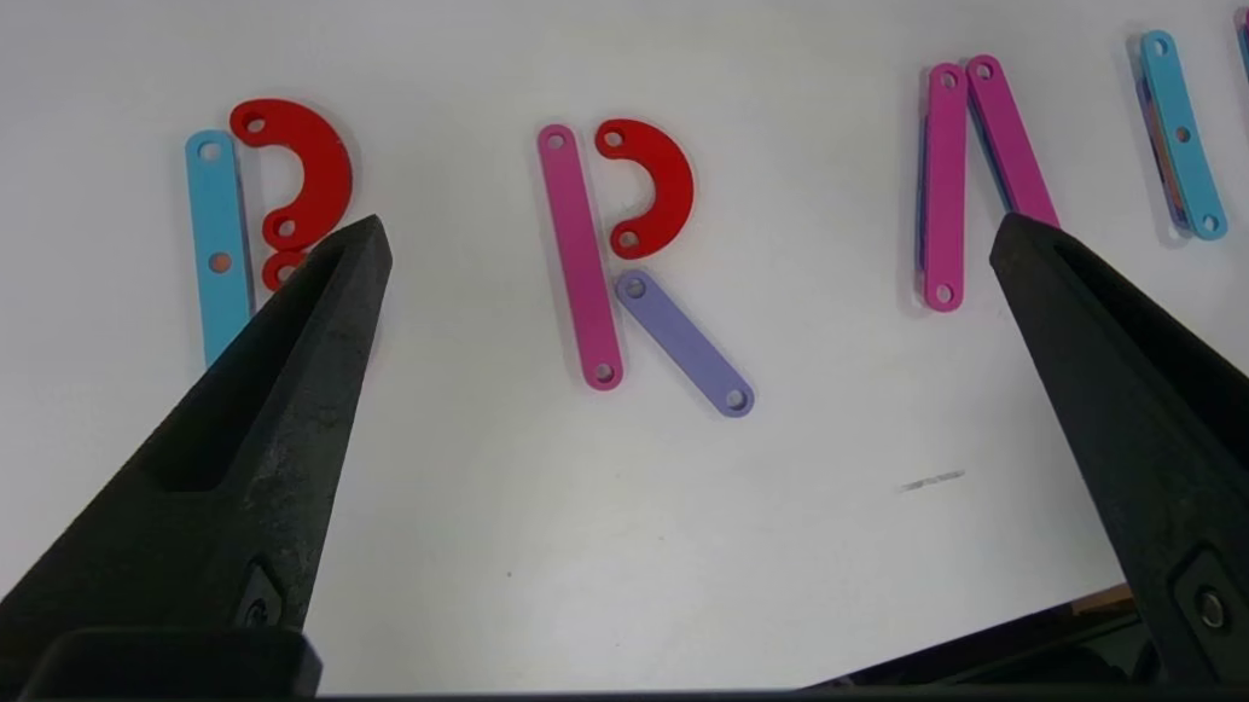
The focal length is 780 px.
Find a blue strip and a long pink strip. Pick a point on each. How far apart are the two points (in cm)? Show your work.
Blue strip: at (1159, 47), depth ≈ 43.2 cm
Long pink strip: at (950, 83), depth ≈ 40.7 cm
Difference across the image ≈ 13.1 cm
Depth difference = 43.2 − 40.7 = 2.5 cm
Distance = √(difference across the image² + depth difference²) = √(13.1² + 2.5²) = 13.3 cm
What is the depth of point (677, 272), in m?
0.380
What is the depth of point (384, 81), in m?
0.375
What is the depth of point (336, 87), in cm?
37.1
